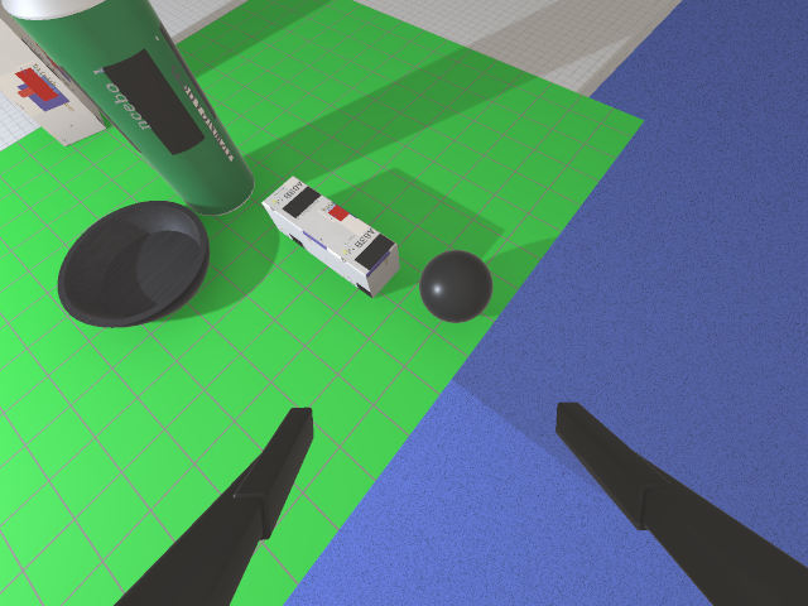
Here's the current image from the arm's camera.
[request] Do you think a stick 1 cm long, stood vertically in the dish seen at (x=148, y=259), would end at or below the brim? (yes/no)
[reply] Yes
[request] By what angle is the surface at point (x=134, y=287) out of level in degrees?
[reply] 0°
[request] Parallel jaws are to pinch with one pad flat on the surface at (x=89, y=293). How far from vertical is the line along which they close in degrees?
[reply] 60°
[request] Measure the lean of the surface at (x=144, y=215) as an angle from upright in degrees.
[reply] 22°
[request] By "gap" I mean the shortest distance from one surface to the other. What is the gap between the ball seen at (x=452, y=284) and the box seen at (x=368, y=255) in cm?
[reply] 2 cm
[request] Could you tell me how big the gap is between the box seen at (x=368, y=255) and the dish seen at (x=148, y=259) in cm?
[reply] 4 cm
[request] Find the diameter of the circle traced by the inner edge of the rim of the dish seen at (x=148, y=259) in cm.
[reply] 9 cm
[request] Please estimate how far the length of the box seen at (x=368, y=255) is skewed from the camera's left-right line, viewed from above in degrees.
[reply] 39°
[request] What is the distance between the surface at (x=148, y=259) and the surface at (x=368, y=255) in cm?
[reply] 17 cm
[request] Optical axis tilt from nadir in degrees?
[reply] 24°
